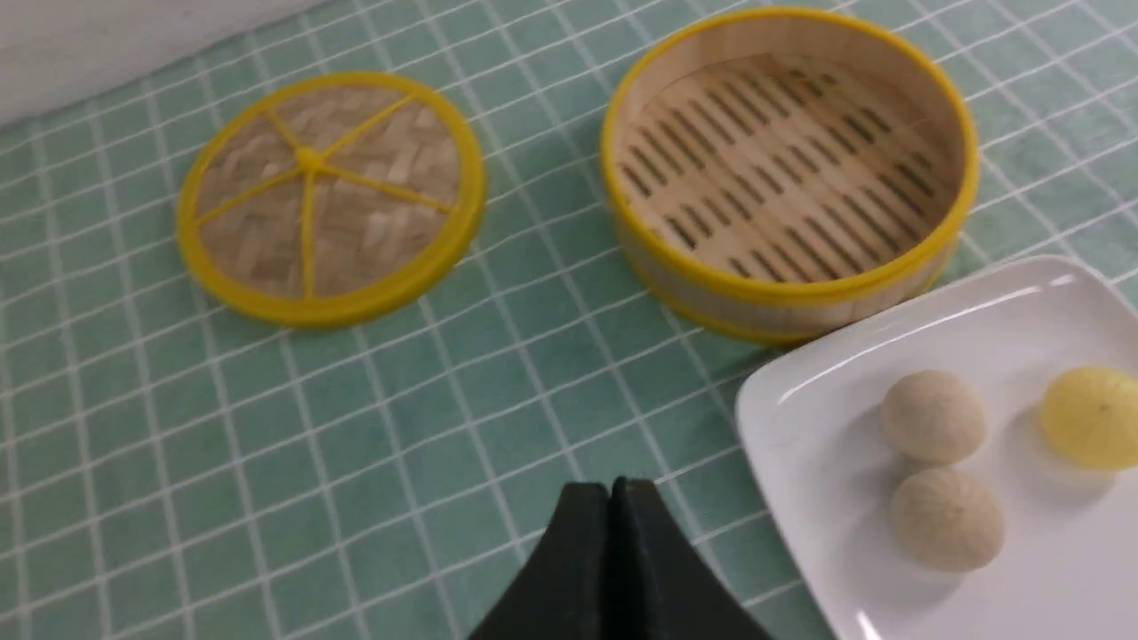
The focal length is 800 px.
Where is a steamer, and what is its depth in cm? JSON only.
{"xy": [787, 301], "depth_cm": 44.4}
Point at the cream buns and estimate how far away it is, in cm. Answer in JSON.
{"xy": [933, 415], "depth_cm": 41.9}
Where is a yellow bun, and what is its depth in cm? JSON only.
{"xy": [1089, 417], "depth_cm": 40.2}
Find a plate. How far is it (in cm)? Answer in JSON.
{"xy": [845, 374], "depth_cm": 46.7}
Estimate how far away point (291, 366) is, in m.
0.547
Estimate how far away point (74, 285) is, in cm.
60.6
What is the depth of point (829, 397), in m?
0.462
